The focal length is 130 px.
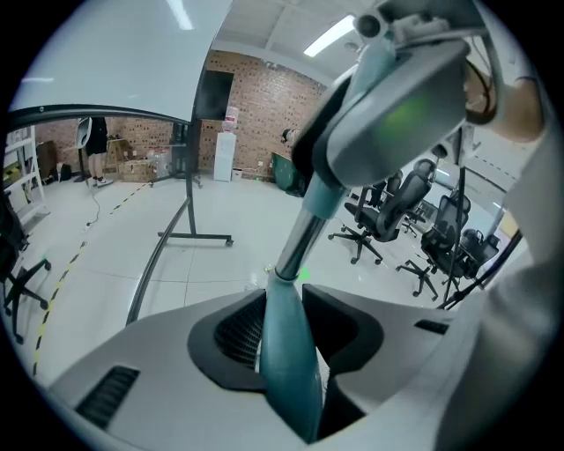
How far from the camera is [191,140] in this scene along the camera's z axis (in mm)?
535

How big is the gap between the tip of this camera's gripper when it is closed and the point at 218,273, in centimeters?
80.3

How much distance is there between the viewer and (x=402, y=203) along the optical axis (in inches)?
33.49

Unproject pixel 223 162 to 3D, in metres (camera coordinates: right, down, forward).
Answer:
(-0.972, -1.012, 1.969)

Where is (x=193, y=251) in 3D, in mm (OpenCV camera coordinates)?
(-629, 200, 824)

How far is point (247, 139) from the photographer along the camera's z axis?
2164mm

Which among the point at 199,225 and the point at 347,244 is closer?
the point at 199,225

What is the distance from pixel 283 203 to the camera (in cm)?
194.4

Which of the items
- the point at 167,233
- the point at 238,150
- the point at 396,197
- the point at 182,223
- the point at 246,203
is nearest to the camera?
the point at 167,233

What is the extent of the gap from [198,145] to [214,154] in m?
0.330

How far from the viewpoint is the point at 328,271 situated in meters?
0.994

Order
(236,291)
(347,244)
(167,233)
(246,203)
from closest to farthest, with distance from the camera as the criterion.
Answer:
(167,233) < (236,291) < (347,244) < (246,203)

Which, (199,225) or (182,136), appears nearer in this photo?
(199,225)

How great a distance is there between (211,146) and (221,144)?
0.426 m

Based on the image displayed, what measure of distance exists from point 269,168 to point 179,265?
2.420 meters

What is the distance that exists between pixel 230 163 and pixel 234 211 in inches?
44.26

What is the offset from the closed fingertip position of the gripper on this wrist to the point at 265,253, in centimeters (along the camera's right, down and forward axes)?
(-13.6, 18.1, 90.2)

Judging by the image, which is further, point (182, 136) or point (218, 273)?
point (182, 136)

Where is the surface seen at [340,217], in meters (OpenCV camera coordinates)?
(0.980, -0.105, 2.099)

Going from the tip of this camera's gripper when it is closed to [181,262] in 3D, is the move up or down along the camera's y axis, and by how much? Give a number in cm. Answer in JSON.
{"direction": "down", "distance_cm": 20.1}

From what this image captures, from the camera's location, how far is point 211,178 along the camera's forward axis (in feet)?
7.021

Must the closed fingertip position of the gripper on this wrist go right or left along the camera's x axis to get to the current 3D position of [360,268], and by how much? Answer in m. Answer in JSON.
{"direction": "right", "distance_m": 0.748}

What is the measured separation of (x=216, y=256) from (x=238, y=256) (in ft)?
0.511

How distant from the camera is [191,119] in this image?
464mm

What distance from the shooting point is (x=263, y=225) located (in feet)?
4.384

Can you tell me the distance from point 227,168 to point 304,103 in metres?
1.957

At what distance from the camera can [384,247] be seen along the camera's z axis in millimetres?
1610
